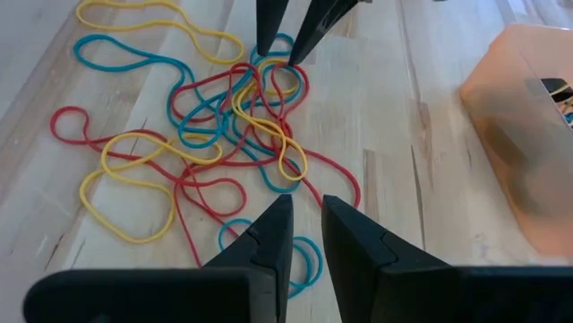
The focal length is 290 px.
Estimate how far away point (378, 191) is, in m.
0.220
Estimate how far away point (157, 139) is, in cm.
20.2
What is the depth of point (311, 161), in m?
0.221
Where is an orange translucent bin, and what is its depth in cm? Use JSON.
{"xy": [524, 130], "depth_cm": 21.8}
